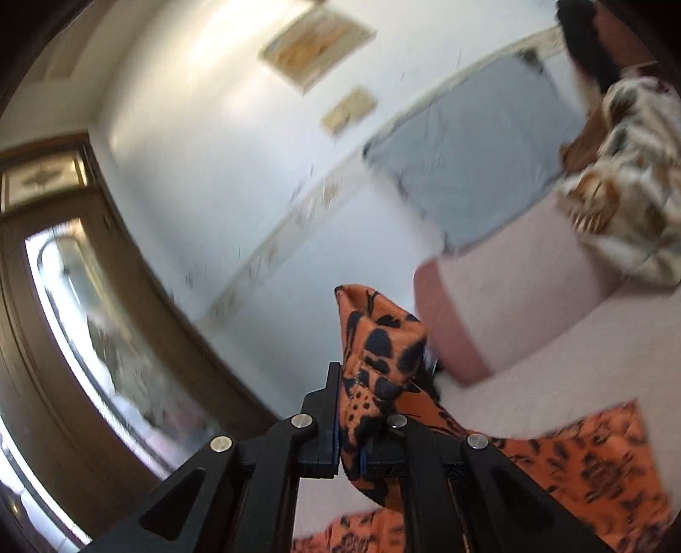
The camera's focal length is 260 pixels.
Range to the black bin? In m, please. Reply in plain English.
I can't answer that: there isn't a black bin in the photo.
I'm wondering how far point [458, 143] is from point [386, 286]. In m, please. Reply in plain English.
Close to 0.455 m.
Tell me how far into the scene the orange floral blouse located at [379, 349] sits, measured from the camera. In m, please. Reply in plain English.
0.074 m from the camera.
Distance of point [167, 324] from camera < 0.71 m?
nope
